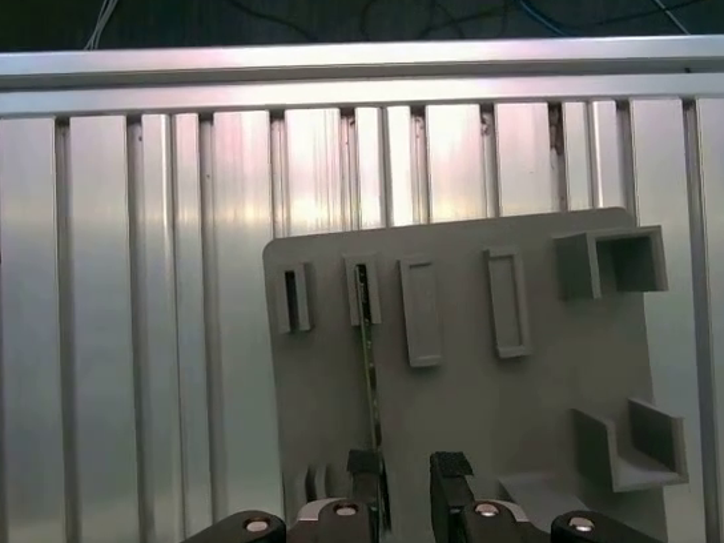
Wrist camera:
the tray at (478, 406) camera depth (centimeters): 29
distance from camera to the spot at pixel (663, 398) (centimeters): 29
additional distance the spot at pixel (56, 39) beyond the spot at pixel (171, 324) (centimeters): 84
